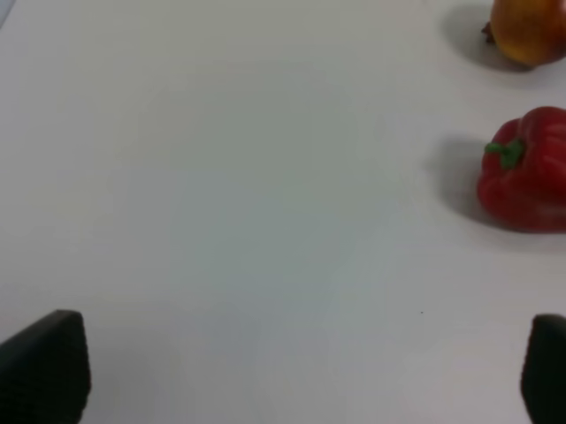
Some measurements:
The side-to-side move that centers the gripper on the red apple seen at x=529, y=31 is 16.3 centimeters to the right.
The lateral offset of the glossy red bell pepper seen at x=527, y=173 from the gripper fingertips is 13.2 centimeters to the right.
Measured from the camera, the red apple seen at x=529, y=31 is 36.9 centimeters away.
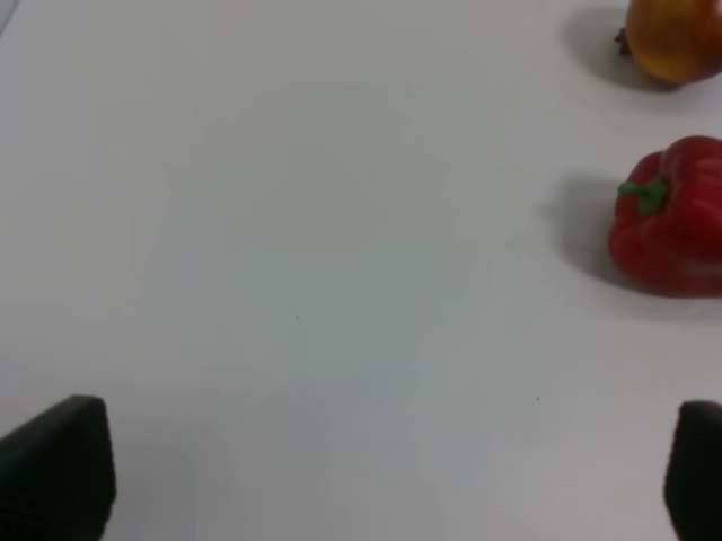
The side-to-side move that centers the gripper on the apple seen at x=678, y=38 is 16.4 centimeters to the right.
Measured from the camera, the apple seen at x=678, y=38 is 36.8 centimeters away.
